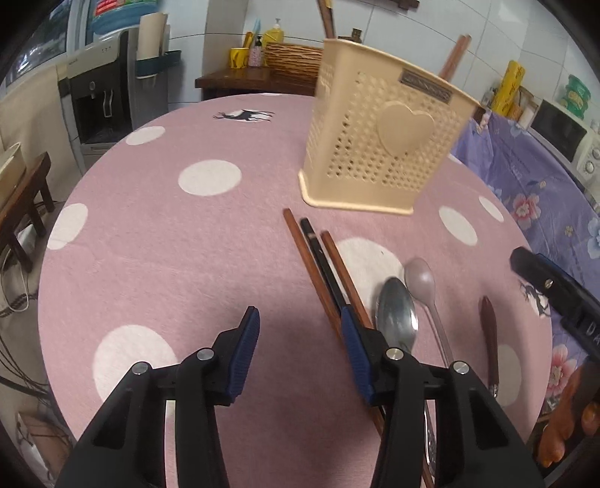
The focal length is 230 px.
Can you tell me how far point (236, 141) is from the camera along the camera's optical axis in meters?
0.284

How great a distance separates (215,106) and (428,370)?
50.5cm

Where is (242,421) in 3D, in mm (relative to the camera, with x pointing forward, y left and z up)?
(102, 33, -97)

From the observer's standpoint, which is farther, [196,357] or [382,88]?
[382,88]

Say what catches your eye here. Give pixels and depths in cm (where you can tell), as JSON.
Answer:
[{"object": "metal spoon", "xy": [396, 315], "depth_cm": 14.3}, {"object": "cream perforated utensil holder", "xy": [383, 143], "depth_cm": 16.8}, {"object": "microwave", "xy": [563, 131]}, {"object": "water dispenser", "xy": [105, 94]}, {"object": "pink polka-dot cloth", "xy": [169, 244], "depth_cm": 16.6}, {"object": "brown-handled knife", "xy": [488, 330], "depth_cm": 15.9}]

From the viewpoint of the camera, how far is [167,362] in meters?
0.113

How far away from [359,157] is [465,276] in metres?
0.171

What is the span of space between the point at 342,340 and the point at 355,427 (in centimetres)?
6.1

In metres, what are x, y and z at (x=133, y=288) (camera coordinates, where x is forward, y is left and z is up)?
(0.136, 0.124, -0.027)

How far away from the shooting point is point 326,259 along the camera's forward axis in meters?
0.179

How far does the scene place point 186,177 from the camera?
0.220m

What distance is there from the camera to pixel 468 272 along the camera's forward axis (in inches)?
8.18

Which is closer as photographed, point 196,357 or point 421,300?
point 196,357

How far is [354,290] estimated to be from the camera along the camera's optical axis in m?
0.166

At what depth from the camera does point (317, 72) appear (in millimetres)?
594

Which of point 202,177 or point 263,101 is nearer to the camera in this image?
point 202,177

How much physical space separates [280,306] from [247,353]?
68 millimetres

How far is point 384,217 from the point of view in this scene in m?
0.233
